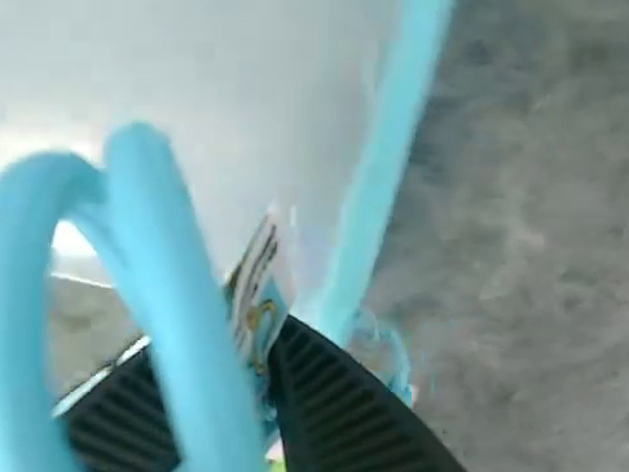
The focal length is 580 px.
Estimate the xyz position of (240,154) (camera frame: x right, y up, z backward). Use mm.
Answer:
(-22, 24, -169)

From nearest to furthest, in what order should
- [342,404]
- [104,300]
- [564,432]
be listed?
[342,404], [104,300], [564,432]

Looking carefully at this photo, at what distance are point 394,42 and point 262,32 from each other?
3.5cm

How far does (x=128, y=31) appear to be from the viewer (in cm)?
15.5

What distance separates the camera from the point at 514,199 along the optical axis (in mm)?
176

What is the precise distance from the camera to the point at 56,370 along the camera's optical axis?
20.1cm

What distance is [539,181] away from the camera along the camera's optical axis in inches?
6.82

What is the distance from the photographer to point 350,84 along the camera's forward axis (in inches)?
6.34

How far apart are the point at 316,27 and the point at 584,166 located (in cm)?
8.6

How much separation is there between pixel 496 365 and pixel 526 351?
0.011 metres

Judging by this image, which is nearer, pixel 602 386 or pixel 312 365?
pixel 312 365

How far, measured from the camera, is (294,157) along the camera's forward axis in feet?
0.557

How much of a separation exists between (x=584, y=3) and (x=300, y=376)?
120mm

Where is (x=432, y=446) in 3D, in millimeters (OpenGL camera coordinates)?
(18, -32, -91)

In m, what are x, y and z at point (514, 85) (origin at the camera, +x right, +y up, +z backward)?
(0.055, 0.041, -0.162)

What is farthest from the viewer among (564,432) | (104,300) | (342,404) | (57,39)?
(564,432)

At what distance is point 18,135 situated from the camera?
16.6 centimetres

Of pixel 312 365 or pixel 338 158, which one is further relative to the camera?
pixel 338 158

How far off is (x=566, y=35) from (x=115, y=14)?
119mm

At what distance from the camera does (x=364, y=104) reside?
0.536ft

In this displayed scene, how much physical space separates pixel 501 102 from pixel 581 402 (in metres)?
0.112

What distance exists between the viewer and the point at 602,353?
0.199 m

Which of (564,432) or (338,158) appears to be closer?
(338,158)
